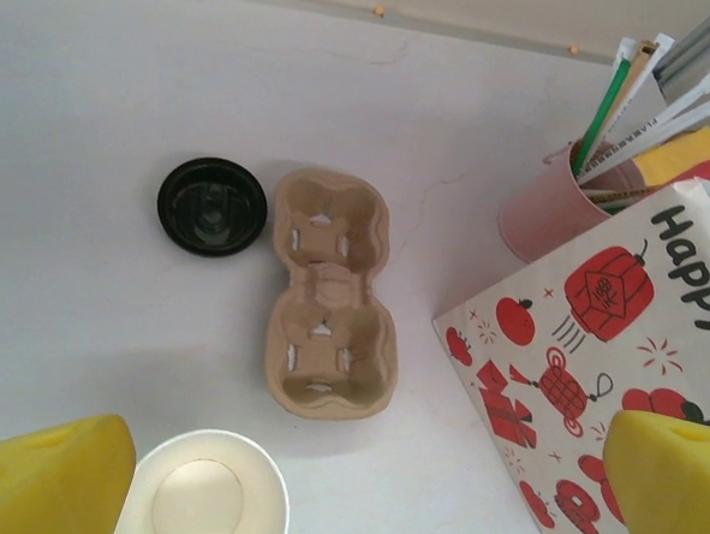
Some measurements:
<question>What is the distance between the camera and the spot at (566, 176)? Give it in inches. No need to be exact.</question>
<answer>17 in</answer>
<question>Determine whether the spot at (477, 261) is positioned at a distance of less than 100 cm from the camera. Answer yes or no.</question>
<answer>yes</answer>
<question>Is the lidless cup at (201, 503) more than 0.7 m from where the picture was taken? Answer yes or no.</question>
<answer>no</answer>
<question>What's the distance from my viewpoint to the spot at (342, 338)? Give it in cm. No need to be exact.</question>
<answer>41 cm</answer>
